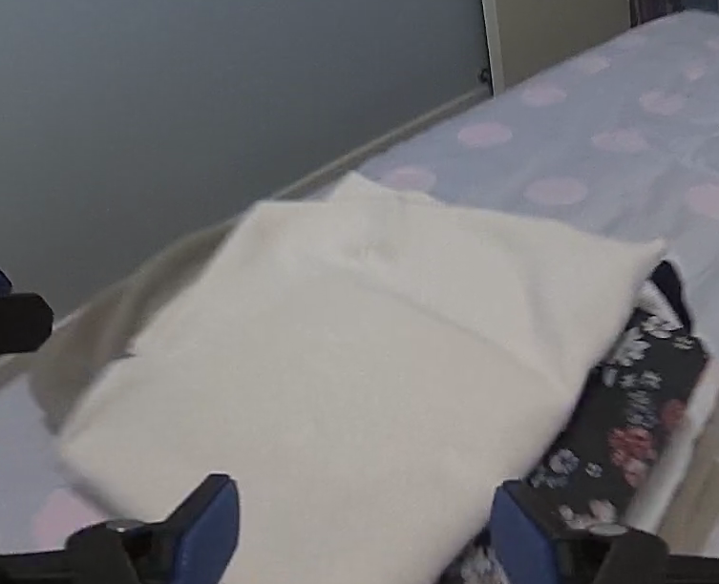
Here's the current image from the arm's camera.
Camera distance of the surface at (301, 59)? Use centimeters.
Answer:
163.6 cm from the camera.
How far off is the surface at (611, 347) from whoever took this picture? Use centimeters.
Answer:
35.5 cm or so.
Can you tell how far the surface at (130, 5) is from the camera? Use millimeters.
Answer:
1356 mm from the camera.
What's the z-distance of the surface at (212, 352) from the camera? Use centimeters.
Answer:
It's 36.3 cm away.
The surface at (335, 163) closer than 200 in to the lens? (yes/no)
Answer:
Yes.
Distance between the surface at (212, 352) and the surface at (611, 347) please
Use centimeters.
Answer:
The distance is about 20.7 cm.
